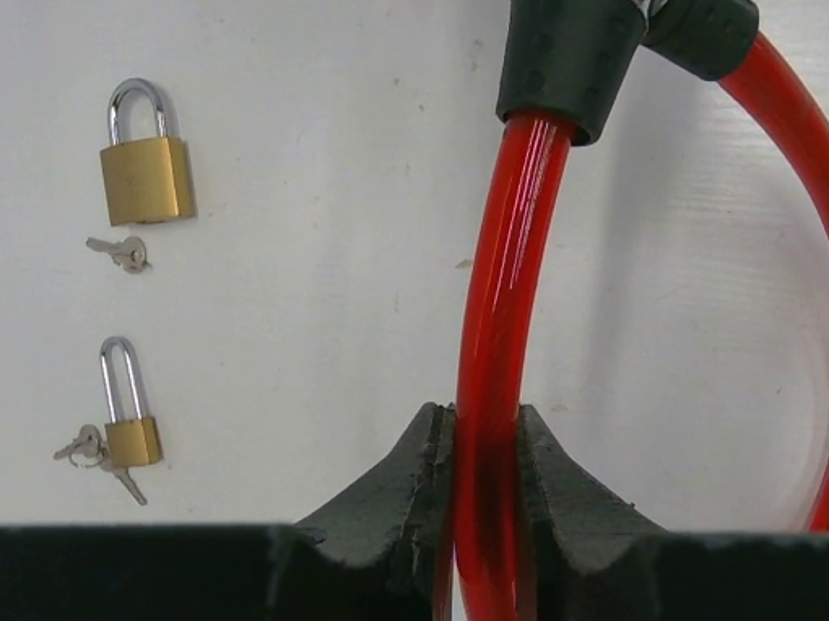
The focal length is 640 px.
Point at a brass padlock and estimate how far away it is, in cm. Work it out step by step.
Position in the image: (148, 184)
Edges: (132, 78), (153, 221)
Span in the image = √((153 - 132)² + (221 - 78)²) = 145 px
Actual span ≈ 7.5 cm
Distance = focal length · actual span / span in the image = 640 · 7.5 / 145 = 33.1 cm
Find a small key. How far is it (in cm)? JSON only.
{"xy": [130, 252], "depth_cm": 34.3}
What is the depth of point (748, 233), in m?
0.24
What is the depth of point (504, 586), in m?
0.12
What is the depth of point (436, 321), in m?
0.29
